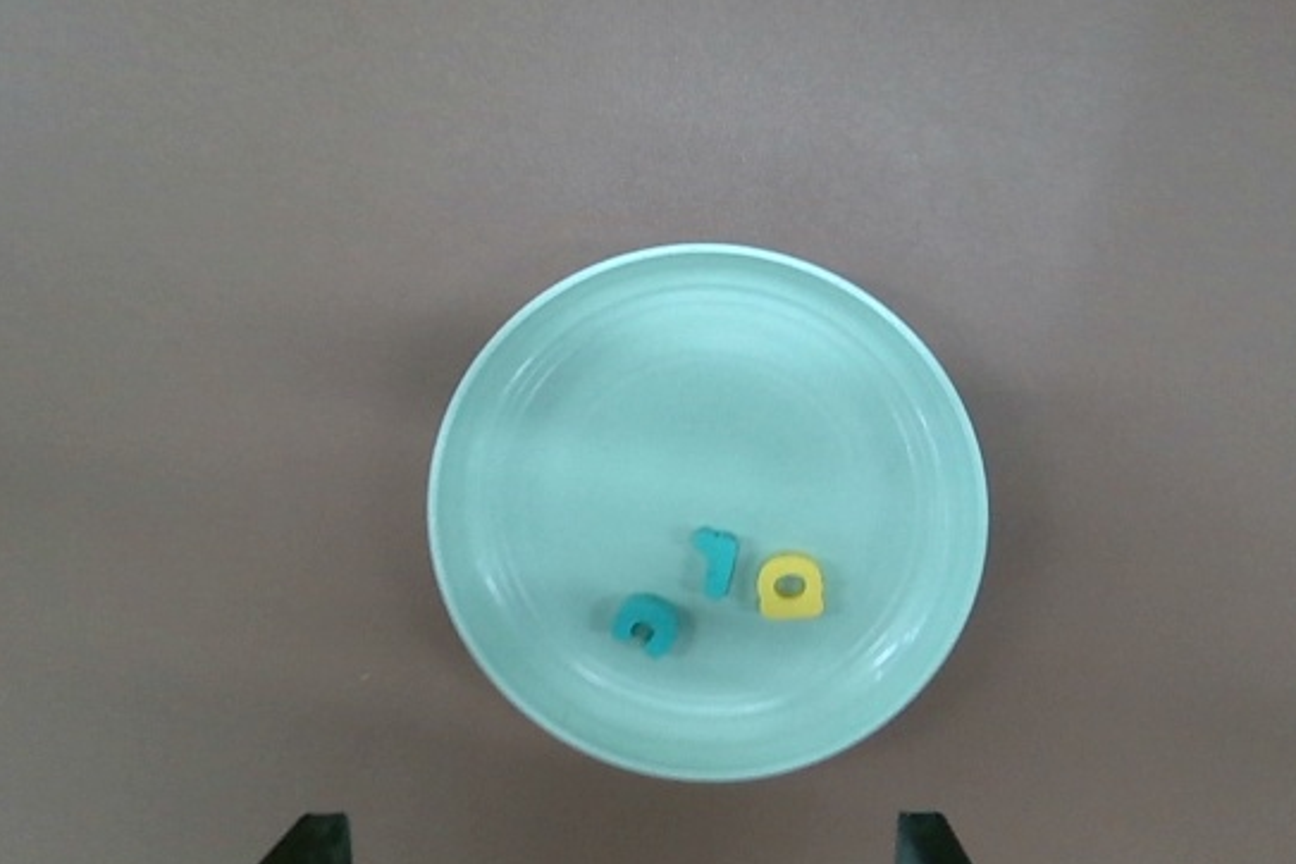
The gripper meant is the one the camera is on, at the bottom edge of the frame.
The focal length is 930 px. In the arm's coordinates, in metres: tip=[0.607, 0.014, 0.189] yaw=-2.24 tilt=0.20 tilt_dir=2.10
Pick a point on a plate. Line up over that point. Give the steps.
Plate: pixel (729, 390)
Where the gripper would land: (694, 510)
Error right in the image ≈ 0.013 m
Error up in the image ≈ 0.045 m
Image right, in the arm's axes = (cos(yaw), sin(yaw)) = (cos(-2.24), sin(-2.24)) = (-0.620, -0.784)
Image up, in the arm's axes = (-sin(yaw), cos(yaw)) = (0.784, -0.620)
Move = error right × image right + error up × image up = 0.013 × (-0.620, -0.784) + 0.045 × (0.784, -0.620) = (0.027, -0.038) m
Target = tip + move = (0.607, 0.014) + (0.027, -0.038) = (0.634, -0.024) m
Length of the move = √(0.027² + (-0.038)²) = 0.047 m
Lined up before moving (within 0.02 m)? 0.047 ≥ 0.02, so no
